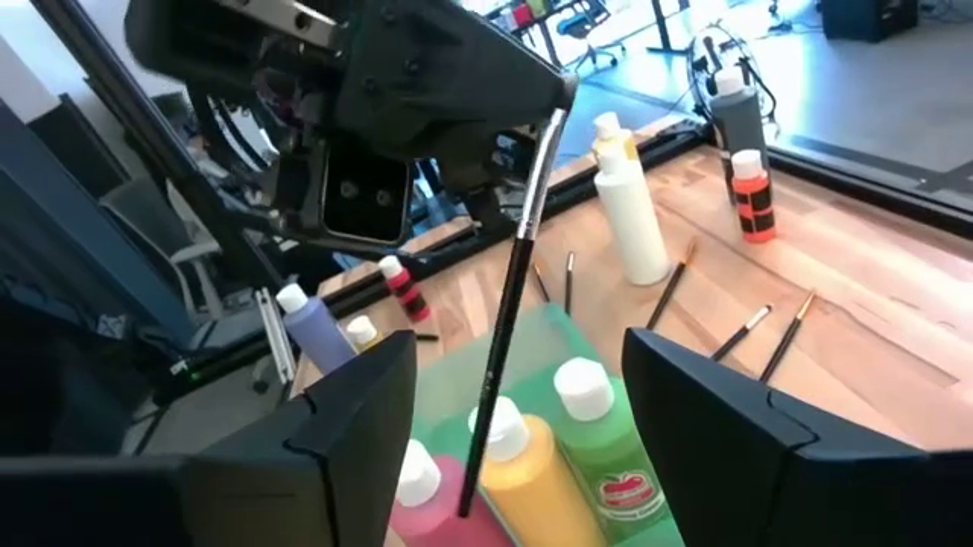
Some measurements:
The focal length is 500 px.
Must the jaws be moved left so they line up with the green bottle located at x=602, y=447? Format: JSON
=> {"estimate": false}
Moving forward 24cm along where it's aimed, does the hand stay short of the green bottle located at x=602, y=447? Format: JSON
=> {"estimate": false}
